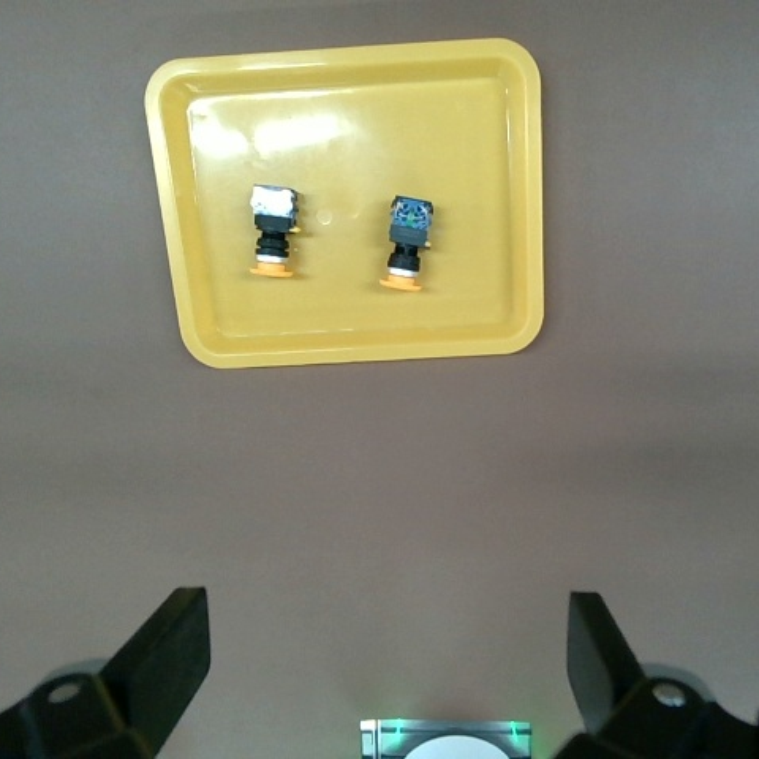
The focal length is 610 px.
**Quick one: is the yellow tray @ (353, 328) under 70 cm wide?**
yes

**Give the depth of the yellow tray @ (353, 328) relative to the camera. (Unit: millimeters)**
Maybe 591 mm.

